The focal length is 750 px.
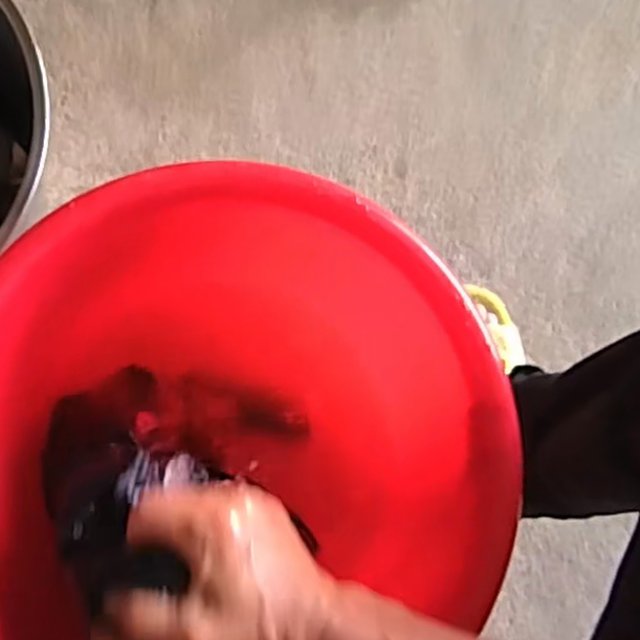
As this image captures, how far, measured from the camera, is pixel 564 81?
2.958ft

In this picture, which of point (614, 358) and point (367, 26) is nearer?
point (614, 358)

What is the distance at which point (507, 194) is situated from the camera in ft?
2.86

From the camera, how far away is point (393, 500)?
632 mm

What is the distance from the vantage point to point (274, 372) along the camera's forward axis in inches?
26.05

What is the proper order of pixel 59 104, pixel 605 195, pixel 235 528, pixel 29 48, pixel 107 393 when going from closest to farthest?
pixel 235 528 → pixel 29 48 → pixel 107 393 → pixel 59 104 → pixel 605 195

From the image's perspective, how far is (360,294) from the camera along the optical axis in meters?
0.65

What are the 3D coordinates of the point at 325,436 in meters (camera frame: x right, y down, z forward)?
(0.004, 0.102, 0.656)

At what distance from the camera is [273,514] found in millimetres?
421

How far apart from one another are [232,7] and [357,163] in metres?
0.23

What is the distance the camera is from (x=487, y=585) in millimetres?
460

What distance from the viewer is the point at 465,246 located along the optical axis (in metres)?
0.85

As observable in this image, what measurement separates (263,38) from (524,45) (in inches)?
12.07

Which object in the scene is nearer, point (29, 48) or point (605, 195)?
point (29, 48)

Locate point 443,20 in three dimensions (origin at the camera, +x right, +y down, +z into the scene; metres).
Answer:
(0.143, -0.349, 0.888)

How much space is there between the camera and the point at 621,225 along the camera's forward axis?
2.917 ft

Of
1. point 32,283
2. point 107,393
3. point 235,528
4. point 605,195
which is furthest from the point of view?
point 605,195

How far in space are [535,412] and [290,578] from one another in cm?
30.5

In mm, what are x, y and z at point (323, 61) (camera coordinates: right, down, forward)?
(2, -296, 861)

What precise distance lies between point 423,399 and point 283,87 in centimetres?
41.4

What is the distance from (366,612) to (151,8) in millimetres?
710

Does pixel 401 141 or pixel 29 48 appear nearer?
pixel 29 48

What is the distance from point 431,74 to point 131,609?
0.70 metres
